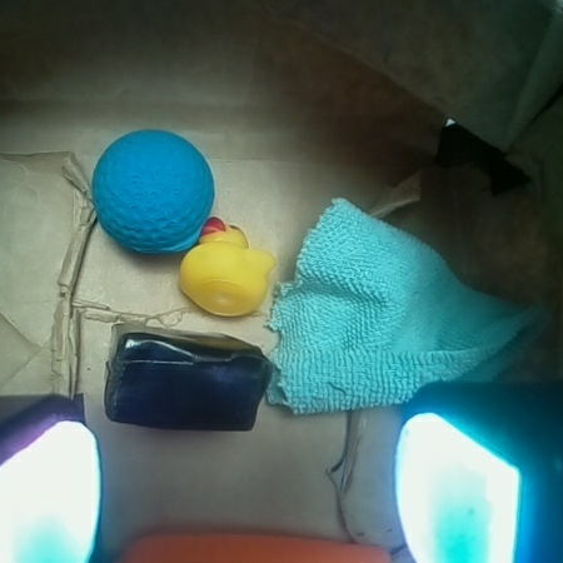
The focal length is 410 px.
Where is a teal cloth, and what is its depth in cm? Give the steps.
Location: (374, 320)
Endpoints: (352, 408), (438, 256)
Size in pixels = √((438 - 352)² + (408 - 256)²) = 175 px
Actual size ≈ 6.5 cm
Depth = focal length · actual size / size in pixels = 410 · 6.5 / 175 = 15.2 cm
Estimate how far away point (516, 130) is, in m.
0.107
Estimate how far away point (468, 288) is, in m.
0.154
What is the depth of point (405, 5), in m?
0.092
